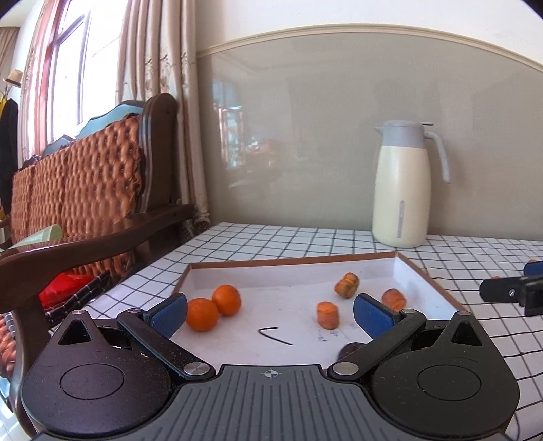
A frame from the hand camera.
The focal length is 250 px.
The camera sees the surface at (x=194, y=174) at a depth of 28 inches.
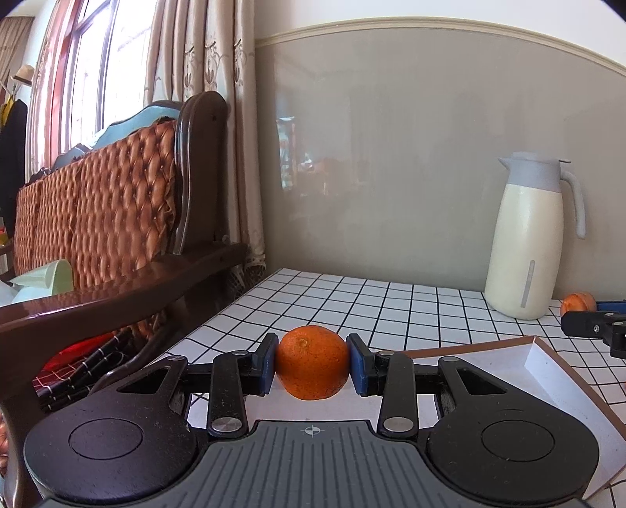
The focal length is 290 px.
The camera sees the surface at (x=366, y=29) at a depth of 18 inches.
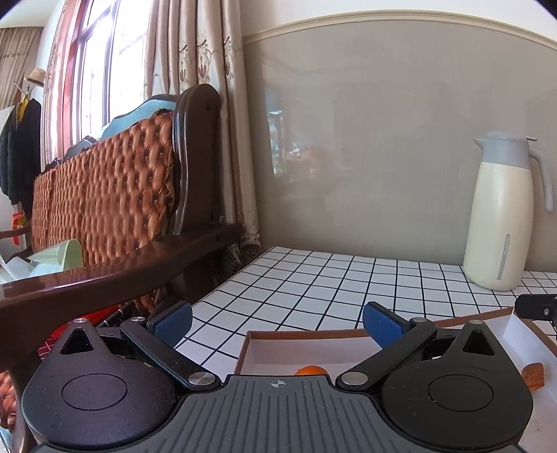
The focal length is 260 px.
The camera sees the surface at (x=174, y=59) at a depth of 22 inches.
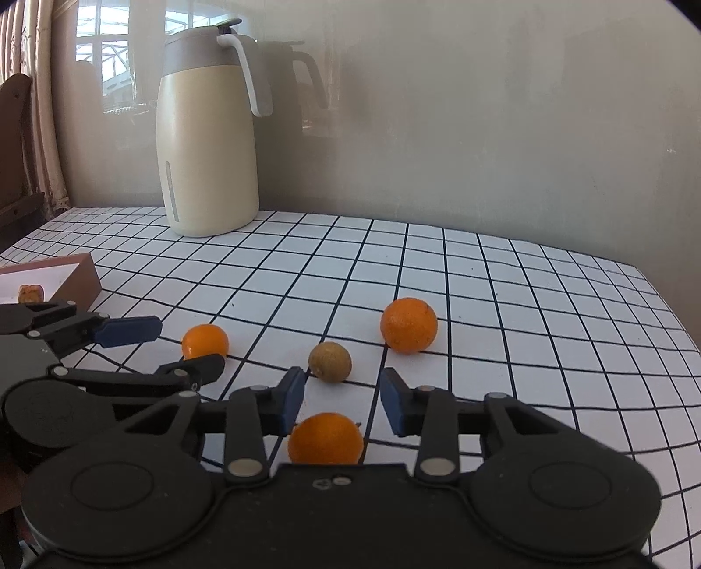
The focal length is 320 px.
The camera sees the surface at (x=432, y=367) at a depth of 9 inches.
